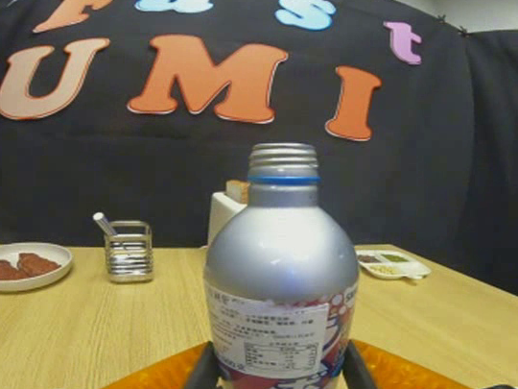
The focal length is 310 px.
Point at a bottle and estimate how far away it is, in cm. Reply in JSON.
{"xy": [282, 271], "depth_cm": 10.4}
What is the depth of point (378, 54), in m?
0.622
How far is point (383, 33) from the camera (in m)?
0.602
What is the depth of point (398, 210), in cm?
78.4
